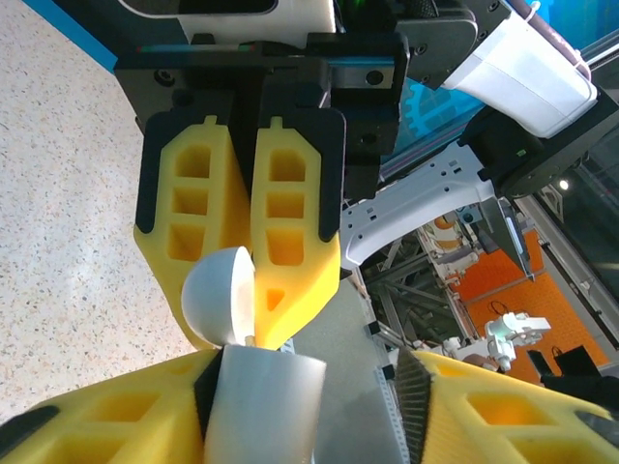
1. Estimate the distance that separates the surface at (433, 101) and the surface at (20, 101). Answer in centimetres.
65.4 cm
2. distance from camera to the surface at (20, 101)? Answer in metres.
0.355 m
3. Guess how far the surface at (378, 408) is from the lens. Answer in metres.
0.742 m
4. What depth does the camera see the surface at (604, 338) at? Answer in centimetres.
343.3 cm
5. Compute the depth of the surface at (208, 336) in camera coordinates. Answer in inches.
3.1 in
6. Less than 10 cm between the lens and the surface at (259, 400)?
Yes
